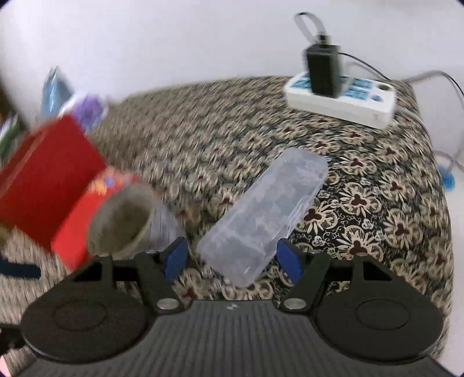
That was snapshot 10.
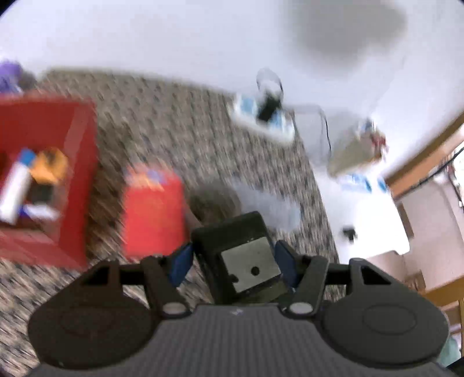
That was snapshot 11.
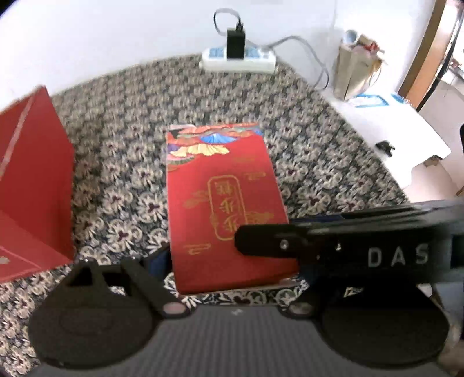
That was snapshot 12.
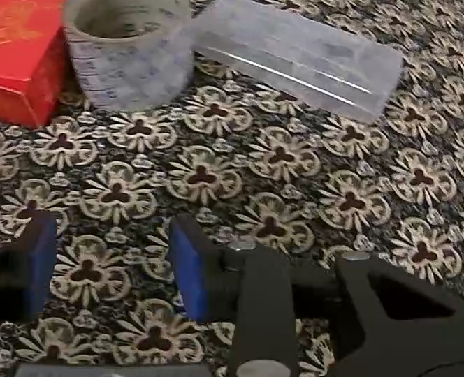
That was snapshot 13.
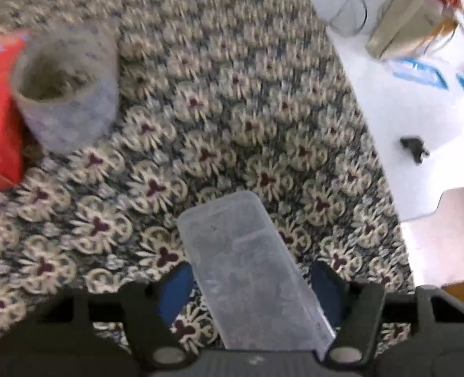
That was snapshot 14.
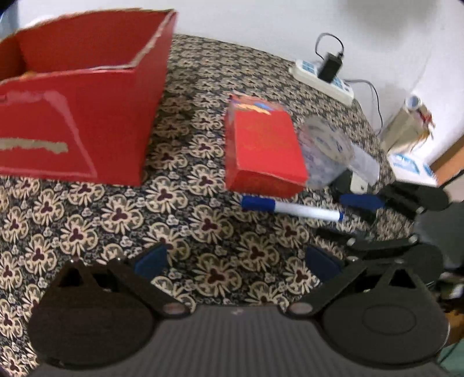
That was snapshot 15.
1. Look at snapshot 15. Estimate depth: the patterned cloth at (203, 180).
234 mm
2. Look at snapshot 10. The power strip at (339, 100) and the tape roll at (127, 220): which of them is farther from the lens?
The power strip
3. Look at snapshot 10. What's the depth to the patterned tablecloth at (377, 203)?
178 mm
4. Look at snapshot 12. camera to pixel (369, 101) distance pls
714 mm
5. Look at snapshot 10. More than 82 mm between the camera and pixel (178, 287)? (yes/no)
Yes
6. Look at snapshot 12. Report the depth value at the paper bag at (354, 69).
569 mm
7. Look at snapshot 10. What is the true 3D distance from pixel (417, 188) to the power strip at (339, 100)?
147 mm
